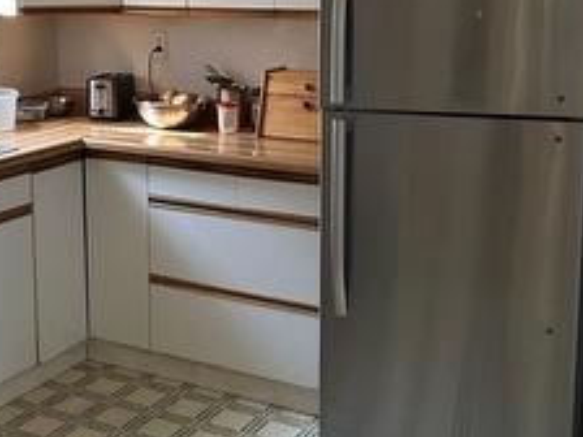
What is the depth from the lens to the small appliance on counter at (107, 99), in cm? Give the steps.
Edge pixels: (85, 96), (135, 96)
Physical size across the view ≈ 21.5 cm
Apparent size = 135 - 85 = 50 px
Focal length ≈ 970 px
Distance = focal length × physical size / apparent size = 970 × 21.5 / 50 = 417.1 cm
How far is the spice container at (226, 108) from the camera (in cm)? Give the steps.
Edge pixels: (227, 88), (227, 135)
Physical size across the view ≈ 18.4 cm
Apparent size = 135 - 88 = 47 px
Distance = focal length × physical size / apparent size = 970 × 18.4 / 47 = 379.7 cm
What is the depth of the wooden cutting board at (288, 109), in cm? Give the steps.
Edge pixels: (287, 67), (287, 140)
Physical size across the view ≈ 27.7 cm
Apparent size = 140 - 67 = 73 px
Distance = focal length × physical size / apparent size = 970 × 27.7 / 73 = 368.1 cm
